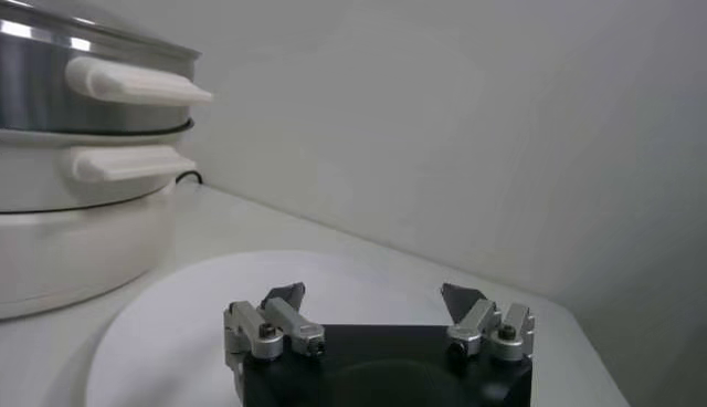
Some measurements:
I'd like the distance from the camera to the point at [85, 240]. Use cm.
27.5 centimetres
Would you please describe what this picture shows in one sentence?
A robot gripper is held over a white surface with a round white plate-like object on it, beside a stacked pot-like appliance with pale handles, against a plain light wall.
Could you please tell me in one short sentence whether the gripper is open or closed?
The gripper is open.
Need depth of the cream side handle seen at [133, 82] from the camera. Use cm.
23.5 centimetres
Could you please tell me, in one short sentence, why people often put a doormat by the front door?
People use a doormat to wipe dirt and moisture off their shoes before going inside.
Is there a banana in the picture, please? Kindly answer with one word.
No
For the log: distance between the point at [51, 117] and the cream side handle seen at [133, 82]? Use cm.
5.5 centimetres
